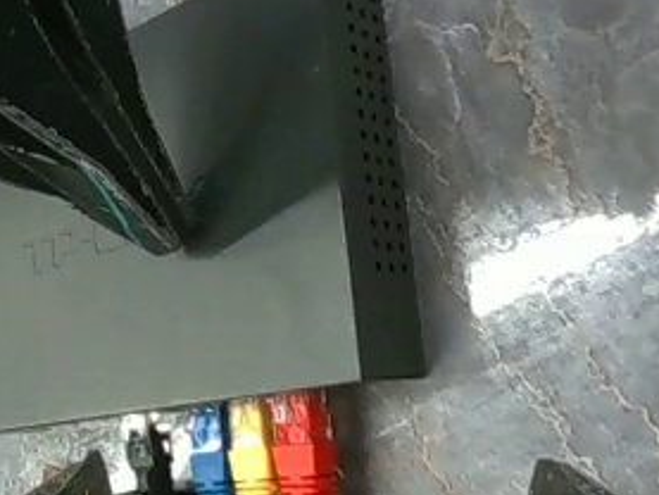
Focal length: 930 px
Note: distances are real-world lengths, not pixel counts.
- d(pixel [39, 270], pixel [212, 215]): 72 mm
- closest between pixel [553, 220] and pixel [172, 467]: pixel [553, 220]
- pixel [410, 153] depth (from camera): 223 mm
- front-most of pixel [212, 215], pixel [39, 270]: pixel [212, 215]
